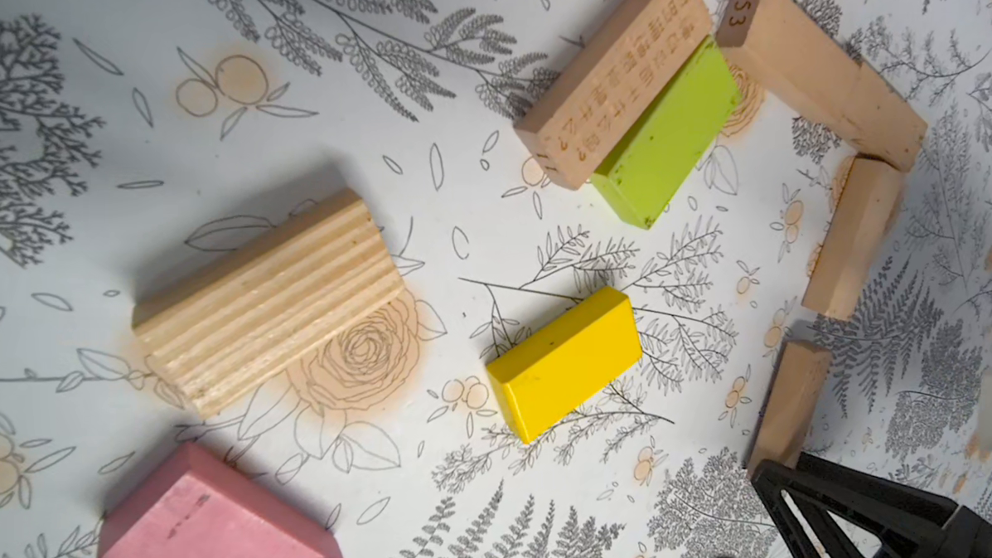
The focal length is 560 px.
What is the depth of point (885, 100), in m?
0.257
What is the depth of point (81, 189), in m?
0.127
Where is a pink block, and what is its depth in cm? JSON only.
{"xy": [211, 541], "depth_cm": 14.9}
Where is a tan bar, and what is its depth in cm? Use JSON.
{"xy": [825, 73], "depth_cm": 22.9}
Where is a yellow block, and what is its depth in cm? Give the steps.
Location: (563, 363)
Endpoints: (501, 409), (634, 317)
Size in pixels = √((634 - 501)² + (409 - 317)²) = 162 px
Real size ≈ 6.0 cm
Distance = focal length · real size / size in pixels = 560 · 6.0 / 162 = 20.7 cm
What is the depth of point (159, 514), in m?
0.141
